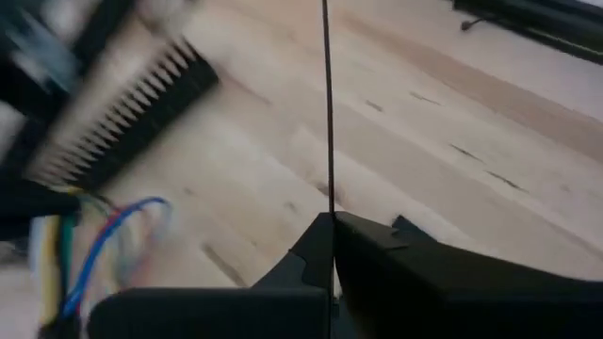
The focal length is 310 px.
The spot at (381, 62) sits 30.7 centimetres from the camera.
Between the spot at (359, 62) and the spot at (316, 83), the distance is 4.9 centimetres.
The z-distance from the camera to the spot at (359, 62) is 31.5 centimetres.
